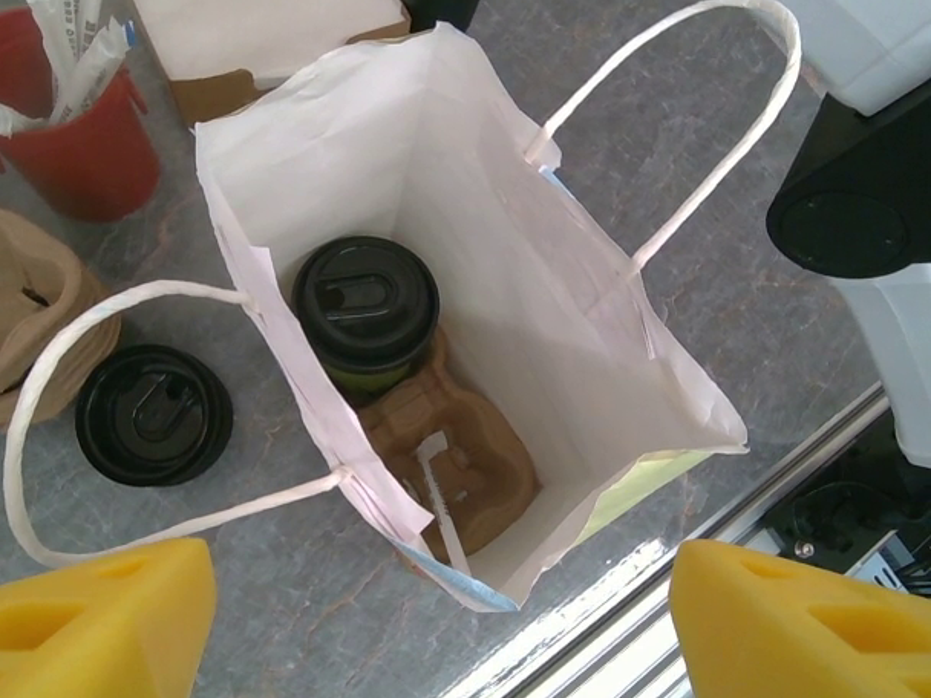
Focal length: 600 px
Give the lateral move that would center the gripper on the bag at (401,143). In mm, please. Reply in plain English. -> Approximately 22 mm left.
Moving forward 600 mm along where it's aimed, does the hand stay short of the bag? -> No.
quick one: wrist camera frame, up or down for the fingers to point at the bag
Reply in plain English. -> Up, in its own frame.
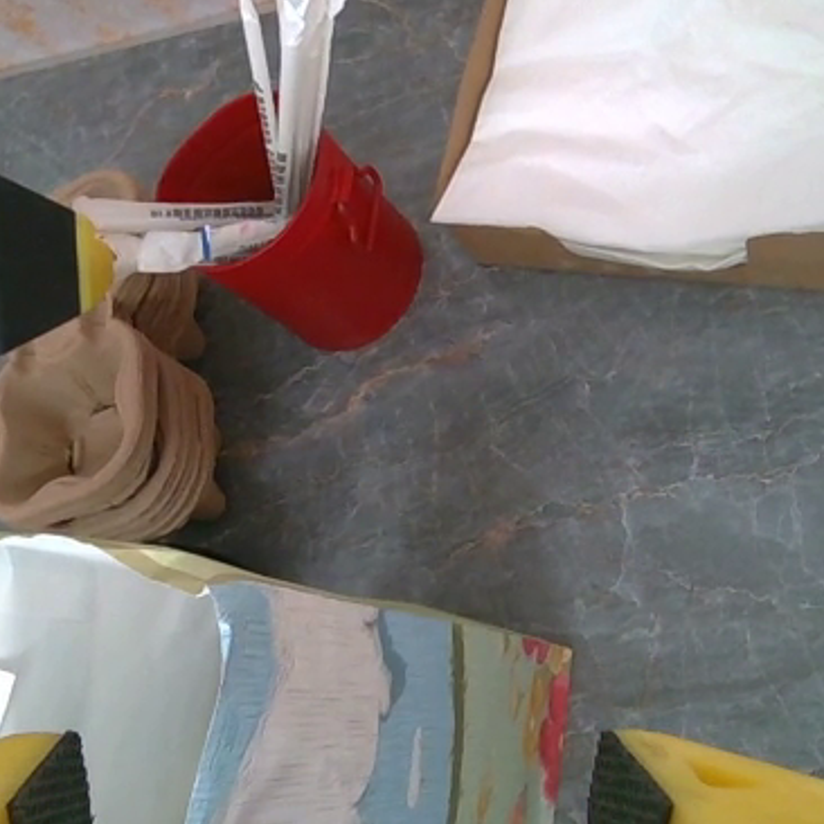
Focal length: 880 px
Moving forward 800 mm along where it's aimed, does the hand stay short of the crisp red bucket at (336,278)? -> No.
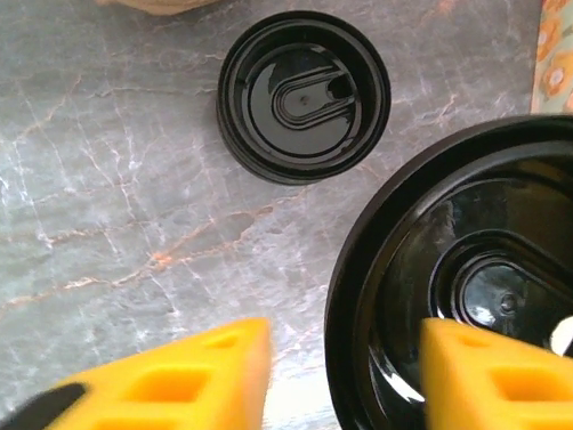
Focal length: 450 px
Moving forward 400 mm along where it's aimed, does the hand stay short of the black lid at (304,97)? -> No.
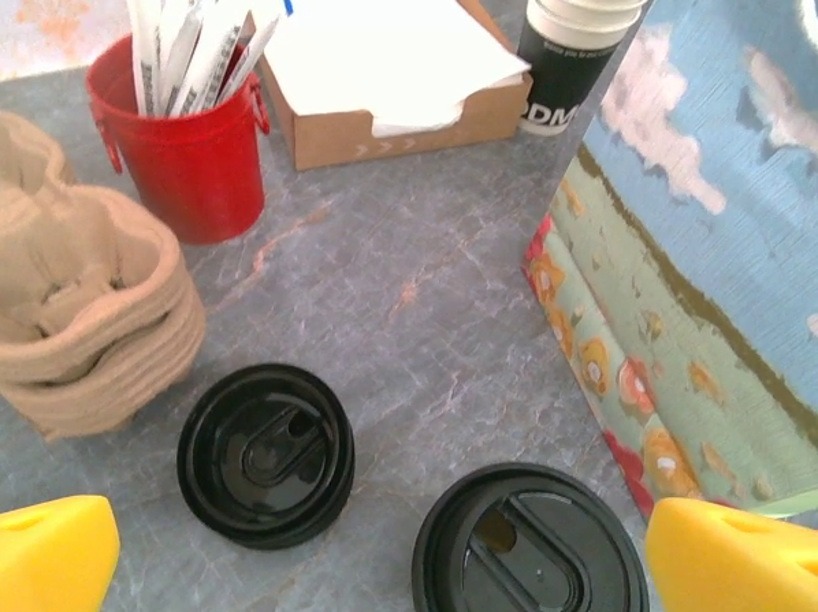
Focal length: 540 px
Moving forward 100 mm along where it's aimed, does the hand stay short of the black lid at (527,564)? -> No.
